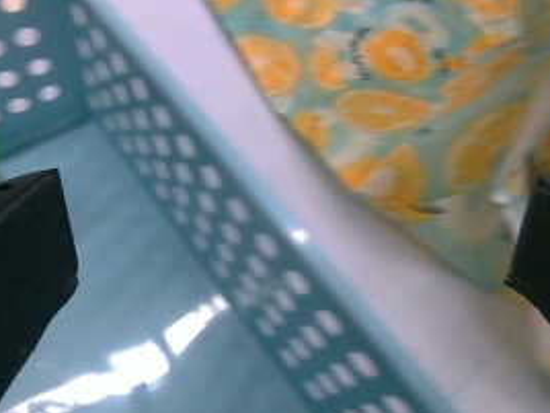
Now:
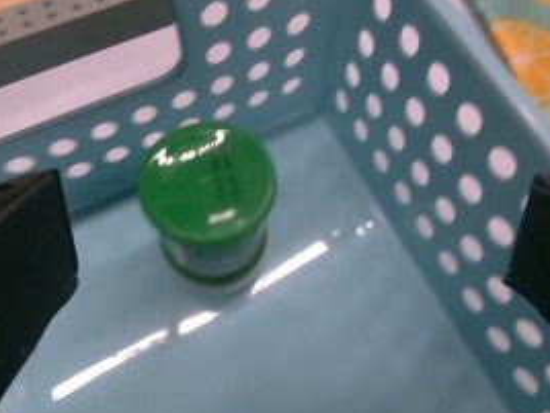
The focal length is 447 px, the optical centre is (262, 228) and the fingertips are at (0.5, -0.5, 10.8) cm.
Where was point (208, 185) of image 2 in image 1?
out of view
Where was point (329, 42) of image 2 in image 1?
[66, 52]
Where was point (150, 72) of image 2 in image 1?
out of view
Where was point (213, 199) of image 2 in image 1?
out of view
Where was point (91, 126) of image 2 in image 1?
out of view
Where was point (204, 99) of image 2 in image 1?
out of view
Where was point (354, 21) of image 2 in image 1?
[69, 32]
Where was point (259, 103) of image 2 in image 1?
[24, 110]
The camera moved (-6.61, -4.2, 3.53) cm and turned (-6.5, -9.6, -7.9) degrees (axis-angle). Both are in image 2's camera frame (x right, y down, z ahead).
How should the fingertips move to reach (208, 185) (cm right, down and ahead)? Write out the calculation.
In image 1: out of view, so can't triangulate
Depth ≈ 12.6 cm
Right of the camera = (x - centre x) × depth / focal length = (208 - 262) × 12.6 / 447 = -1.5 cm
Down from the camera = (y - centre y) × depth / focal length = (185 - 228) × 12.6 / 447 = -1.2 cm
From the fingertips = (right, down, depth) - fingertips = (-1.5, -1.2, 12.6) - (0.5, -0.5, 10.8) = (-2.0, -0.7, 1.8) cm
If I closed now, would that point be between the fingertips? no
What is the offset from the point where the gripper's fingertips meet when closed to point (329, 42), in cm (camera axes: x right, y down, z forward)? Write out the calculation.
In image 1: (66, 52)
Lens distortion: small
With the camera's turn undone = (66, 52) rotated by (6.5, 9.6, 7.9) degrees = (171, -19)
Shift in x = 171 - 329 = -158 px
Pixels from centre = 171 - 262 = -91 px
Depth = (focal length × move right - pixels from centre × move ahead) / shift = (447 × (-6.61) - (-91) × 3.53) / (-158) = (-2954.67 - (-321.23)) / (-158) = -2633.44 / (-158) = 16.7 cm
Right of the camera = (x - centre x) × depth / focal length = (329 - 262) × 16.7 / 447 = 2.5 cm
Down from the camera = (y - centre y) × depth / focal length = (42 - 228) × 16.7 / 447 = -6.9 cm
From the fingertips = (right, down, depth) - fingertips = (2.5, -6.9, 16.7) - (0.5, -0.5, 10.8) = (2.0, -6.4, 5.9) cm
If I closed now, would that point be between the fingertips? no
